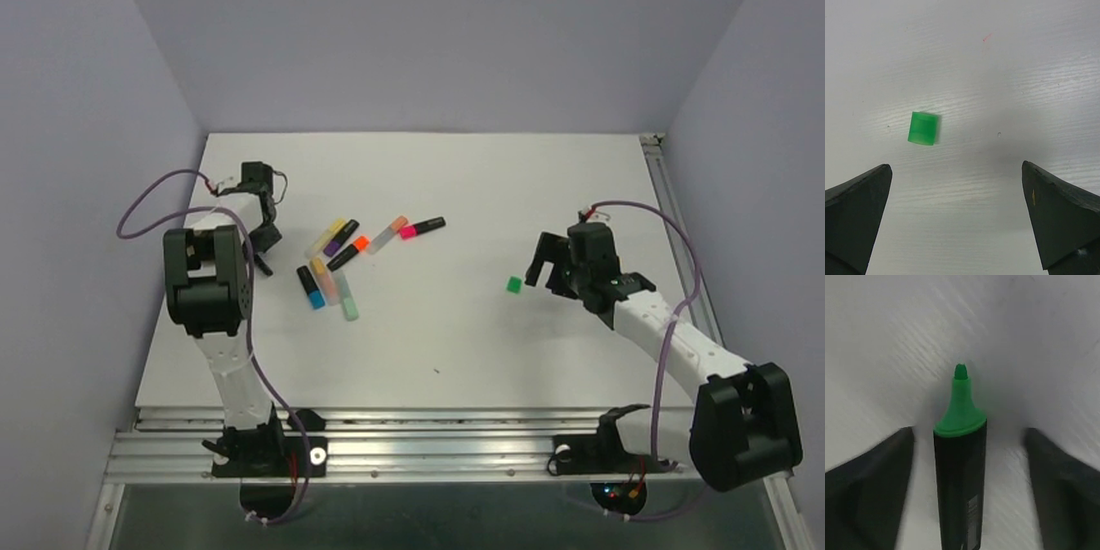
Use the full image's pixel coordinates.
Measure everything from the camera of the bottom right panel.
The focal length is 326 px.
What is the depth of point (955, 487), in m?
0.137
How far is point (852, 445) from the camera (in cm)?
16.3
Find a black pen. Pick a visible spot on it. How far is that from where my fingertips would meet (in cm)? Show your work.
Where the fingertips would meet: pixel (969, 434), depth ≈ 14.9 cm
Black pen: pixel (960, 486), depth ≈ 13.7 cm
Forward = object depth - fingertip depth = 13.7 - 14.9 = -1.2 cm
Right of the fingertips ≈ -0.4 cm
Down from the fingertips ≈ 2.1 cm
Straight-line distance = √(forward² + right² + down²) = √((-1.2)² + (-0.4)² + 2.1²) = 2.5 cm
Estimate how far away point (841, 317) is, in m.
0.142
